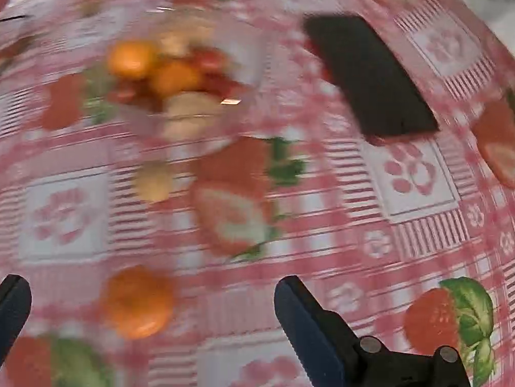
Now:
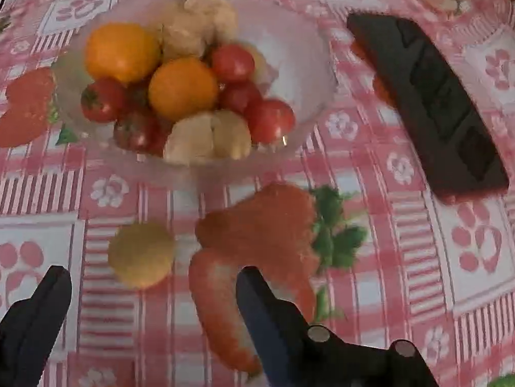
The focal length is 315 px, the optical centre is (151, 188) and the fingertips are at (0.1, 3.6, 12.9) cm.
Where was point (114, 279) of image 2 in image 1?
[137, 203]
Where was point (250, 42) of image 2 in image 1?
[220, 47]
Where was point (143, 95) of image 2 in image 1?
[147, 85]
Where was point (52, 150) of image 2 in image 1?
[87, 129]
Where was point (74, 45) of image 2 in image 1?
[97, 56]
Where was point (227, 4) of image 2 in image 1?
[208, 24]
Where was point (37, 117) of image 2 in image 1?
[74, 107]
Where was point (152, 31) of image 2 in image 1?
[153, 46]
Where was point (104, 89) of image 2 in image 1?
[124, 84]
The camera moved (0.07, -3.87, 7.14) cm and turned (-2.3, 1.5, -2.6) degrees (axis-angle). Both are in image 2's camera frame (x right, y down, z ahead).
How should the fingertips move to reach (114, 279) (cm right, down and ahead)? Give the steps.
Match in image 1: (137, 203)
Lens distortion: small
Corrected for the turn = (137, 203) rotated by (2.3, -1.5, 2.6) degrees = (128, 190)
Parallax in y = 190 - 279 = -89 px
Pixels from centre = 190 - 188 = 2 px
Depth = (focal length × move down - pixels from centre × move ahead) / parallax = (315 × (-3.87) - 2 × 7.14) / (-89) = (-1219.05 - 14.28) / (-89) = -1233.33 / (-89) = 13.9 cm
Right of the camera = (x - centre x) × depth / focal length = (114 - 151) × 13.9 / 315 = -1.6 cm
Down from the camera = (y - centre y) × depth / focal length = (279 - 188) × 13.9 / 315 = 4.0 cm
From the fingertips = (right, down, depth) - fingertips = (-1.6, 4.0, 13.9) - (0.1, 3.6, 12.9) = (-1.7, 0.4, 1.0) cm
Between the fingers? maybe
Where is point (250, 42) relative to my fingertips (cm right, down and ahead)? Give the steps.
Match in image 1: (220, 47)
Lens distortion: large, but it has little effect on this depth
Corrected for the turn = (220, 47) rotated by (2.3, -1.5, 2.6) degrees = (219, 36)
Parallax in x = 219 - 250 = -31 px
Pixels from centre = 219 - 151 = 68 px
Depth = (focal length × move right - pixels from centre × move ahead) / parallax = (315 × 0.07 - 68 × 7.14) / (-31) = (22.05 - 485.52) / (-31) = -463.47 / (-31) = 15.0 cm
Right of the camera ≈ 5.3 cm
Down from the camera ≈ -7.8 cm
From the fingertips = (right, down, depth) - fingertips = (5.3, -7.8, 15.0) - (0.1, 3.6, 12.9) = (5.2, -11.4, 2.1) cm
Between the fingers? no
